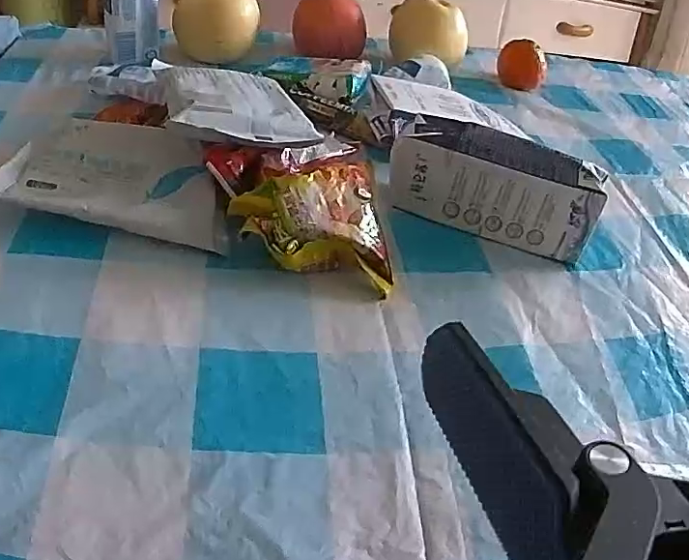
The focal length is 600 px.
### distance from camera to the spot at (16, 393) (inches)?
roughly 9.0 inches

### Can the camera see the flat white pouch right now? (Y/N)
Y

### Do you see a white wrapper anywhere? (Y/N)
Y

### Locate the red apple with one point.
(328, 22)

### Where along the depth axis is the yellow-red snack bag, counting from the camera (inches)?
roughly 11.7 inches

